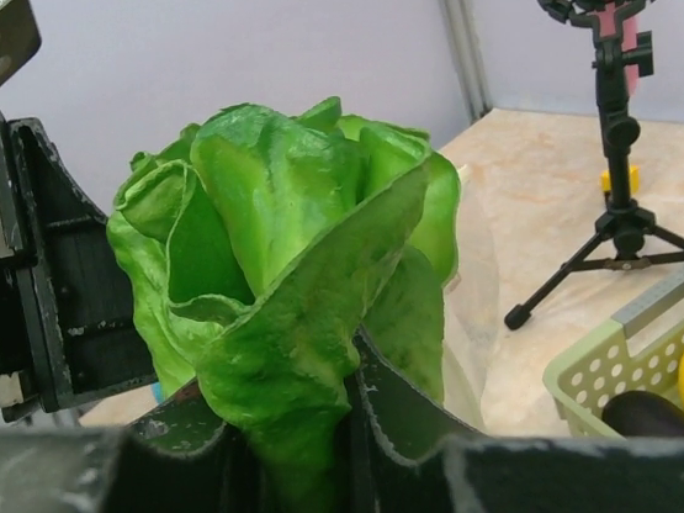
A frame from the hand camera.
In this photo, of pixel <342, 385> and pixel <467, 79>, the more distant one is pixel <467, 79>.
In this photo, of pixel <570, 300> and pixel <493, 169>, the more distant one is pixel <493, 169>.
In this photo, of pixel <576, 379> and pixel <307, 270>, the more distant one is pixel <576, 379>.
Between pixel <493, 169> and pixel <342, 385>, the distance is 63.2 cm.
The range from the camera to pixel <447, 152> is 75.7 cm.
